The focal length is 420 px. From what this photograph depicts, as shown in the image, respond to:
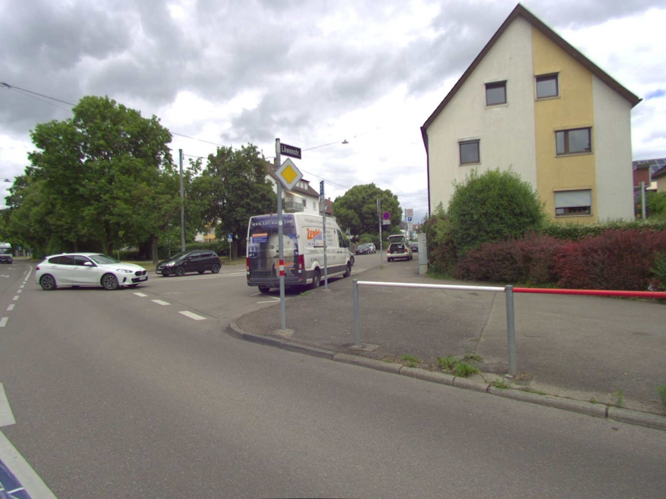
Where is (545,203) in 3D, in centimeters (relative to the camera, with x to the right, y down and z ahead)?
(660, -139, 1336)

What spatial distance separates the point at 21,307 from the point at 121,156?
29.9m

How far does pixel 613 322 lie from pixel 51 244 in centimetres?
7044

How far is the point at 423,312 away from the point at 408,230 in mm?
27707

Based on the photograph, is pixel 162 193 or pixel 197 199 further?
pixel 197 199

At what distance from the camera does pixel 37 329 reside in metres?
8.78

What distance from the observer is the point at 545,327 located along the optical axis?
7.15 metres

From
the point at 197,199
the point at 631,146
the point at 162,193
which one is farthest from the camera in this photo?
the point at 197,199

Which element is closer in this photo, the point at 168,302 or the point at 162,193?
the point at 168,302

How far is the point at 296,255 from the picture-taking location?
12291mm

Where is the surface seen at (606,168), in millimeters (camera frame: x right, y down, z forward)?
(12269, -3537, 19394)

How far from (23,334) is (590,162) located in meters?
22.0

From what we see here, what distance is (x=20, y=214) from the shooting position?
214ft

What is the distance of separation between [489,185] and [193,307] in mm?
9962

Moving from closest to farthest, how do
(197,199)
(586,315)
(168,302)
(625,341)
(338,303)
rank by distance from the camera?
(625,341), (586,315), (338,303), (168,302), (197,199)

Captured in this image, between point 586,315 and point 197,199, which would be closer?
point 586,315

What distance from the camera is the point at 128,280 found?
16446mm

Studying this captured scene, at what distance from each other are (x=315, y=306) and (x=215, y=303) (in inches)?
161

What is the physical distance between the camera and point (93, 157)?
35.0 meters

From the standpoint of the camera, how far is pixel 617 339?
612 centimetres

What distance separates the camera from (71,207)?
120 feet

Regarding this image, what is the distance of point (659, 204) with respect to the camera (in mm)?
28784

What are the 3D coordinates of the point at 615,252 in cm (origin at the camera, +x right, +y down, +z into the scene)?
(650, 7, 998)
